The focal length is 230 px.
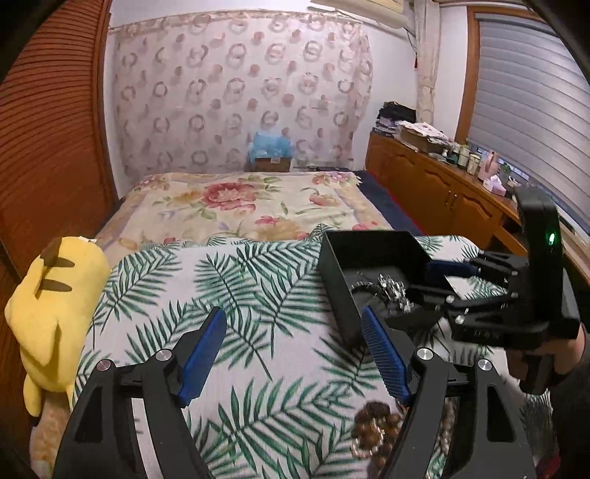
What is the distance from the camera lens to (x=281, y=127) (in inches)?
70.60

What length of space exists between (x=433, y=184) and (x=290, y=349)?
63.54 inches

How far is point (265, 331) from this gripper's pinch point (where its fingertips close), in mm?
108

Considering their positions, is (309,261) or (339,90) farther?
(339,90)

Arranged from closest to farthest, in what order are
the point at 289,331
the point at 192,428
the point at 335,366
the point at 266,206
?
the point at 192,428 < the point at 335,366 < the point at 289,331 < the point at 266,206

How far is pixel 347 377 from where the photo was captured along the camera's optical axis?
0.188 m

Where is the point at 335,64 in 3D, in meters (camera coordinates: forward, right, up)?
(1.461, 0.354, 1.633)

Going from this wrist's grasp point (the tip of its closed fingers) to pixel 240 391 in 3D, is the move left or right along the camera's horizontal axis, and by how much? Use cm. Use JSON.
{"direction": "left", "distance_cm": 4.8}

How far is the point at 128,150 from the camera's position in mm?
1480

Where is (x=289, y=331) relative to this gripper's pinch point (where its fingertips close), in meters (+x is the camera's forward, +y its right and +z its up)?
(0.094, -0.005, -0.049)

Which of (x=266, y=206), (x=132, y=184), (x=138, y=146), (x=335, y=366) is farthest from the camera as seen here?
(x=132, y=184)

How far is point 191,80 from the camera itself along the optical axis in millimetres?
1305

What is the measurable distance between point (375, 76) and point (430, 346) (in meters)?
2.311

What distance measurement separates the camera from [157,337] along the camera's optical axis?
0.647ft

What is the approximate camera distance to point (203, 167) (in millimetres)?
1816

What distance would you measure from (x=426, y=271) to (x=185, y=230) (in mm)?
823

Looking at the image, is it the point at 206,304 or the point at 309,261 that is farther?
the point at 309,261

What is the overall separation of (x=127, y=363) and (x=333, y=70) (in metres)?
2.217

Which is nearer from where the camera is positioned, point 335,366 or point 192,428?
point 192,428

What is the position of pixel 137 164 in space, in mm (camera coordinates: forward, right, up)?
(1588, -1432, 786)

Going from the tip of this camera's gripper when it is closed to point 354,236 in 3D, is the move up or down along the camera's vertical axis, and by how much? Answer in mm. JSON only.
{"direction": "up", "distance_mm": 53}

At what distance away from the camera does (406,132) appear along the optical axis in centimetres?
149.5

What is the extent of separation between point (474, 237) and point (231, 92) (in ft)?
6.803

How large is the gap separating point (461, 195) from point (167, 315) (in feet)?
5.149

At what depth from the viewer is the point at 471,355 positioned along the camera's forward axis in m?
0.196

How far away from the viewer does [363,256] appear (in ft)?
0.972

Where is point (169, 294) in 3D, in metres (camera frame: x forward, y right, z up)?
(0.243, -0.153, -0.054)
